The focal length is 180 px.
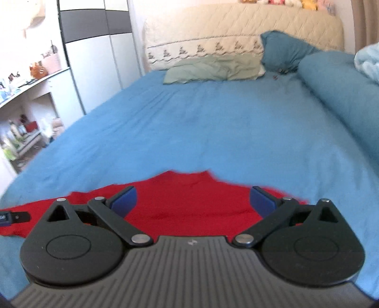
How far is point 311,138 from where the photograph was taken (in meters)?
0.36

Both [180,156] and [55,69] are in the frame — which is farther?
[55,69]

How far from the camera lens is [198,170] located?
0.33 metres

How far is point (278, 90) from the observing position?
0.68 m

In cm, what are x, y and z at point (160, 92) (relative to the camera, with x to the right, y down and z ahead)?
(-16.1, -28.5, 85.0)

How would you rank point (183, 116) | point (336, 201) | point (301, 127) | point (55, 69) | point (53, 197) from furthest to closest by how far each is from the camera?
point (55, 69) > point (183, 116) > point (301, 127) > point (53, 197) > point (336, 201)

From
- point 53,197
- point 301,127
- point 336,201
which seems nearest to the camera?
point 336,201

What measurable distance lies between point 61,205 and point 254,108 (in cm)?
57.7

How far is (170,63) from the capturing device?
4.570 ft

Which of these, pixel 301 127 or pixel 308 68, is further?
pixel 308 68

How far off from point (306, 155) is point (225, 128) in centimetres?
21.9

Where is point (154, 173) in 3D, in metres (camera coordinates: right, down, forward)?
(-0.074, 0.047, 0.336)

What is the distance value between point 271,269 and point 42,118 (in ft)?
4.62

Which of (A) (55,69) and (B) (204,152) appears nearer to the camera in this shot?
(B) (204,152)

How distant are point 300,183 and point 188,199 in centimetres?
19.3

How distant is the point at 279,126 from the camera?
431 mm

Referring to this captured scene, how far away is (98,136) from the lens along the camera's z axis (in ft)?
1.67

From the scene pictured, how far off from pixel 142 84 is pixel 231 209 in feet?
3.46

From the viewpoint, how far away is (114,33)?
1.17 metres

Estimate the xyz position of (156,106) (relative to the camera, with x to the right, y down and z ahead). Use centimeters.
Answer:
(-14.1, -16.7, 67.1)

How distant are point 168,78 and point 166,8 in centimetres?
85.5

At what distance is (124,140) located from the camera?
46.6 centimetres

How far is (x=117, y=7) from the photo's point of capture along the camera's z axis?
3.580ft
